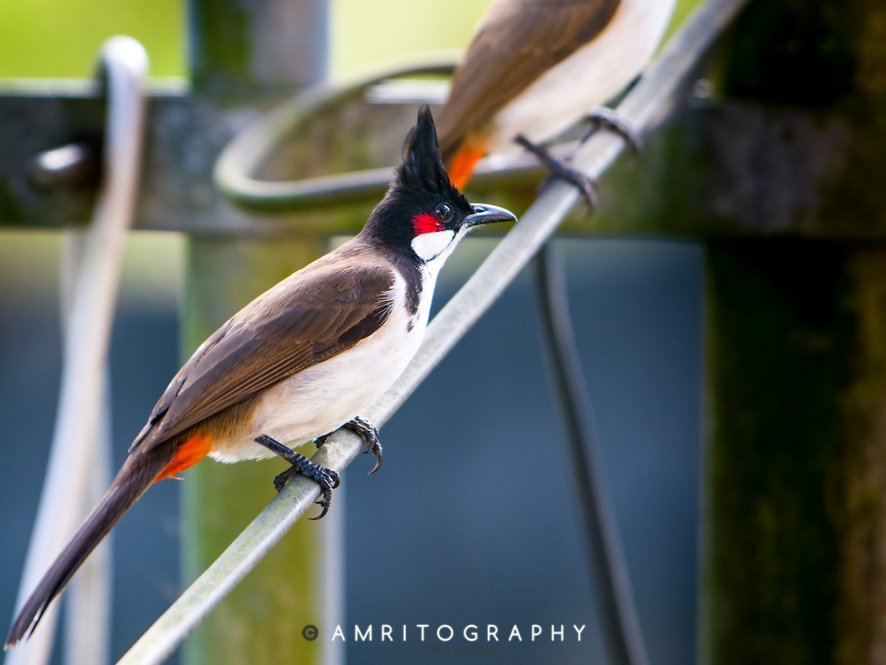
Question: How much distance separates the camera from the red-whiskered bulbul @ [297, 354], in millimetres?
Answer: 497

Question: what depth is point [825, 365] at
Give it in millimetres.
Answer: 611

Question: distance from camera to point [170, 170], in millimetres?
Answer: 585

Question: Let me know whether point [61, 142] is farther from the camera than 320mm. (Y/N)
Answer: Y.

Question: What depth would a depth sensor at the camera report for point [74, 240], in millimetres?
Answer: 569

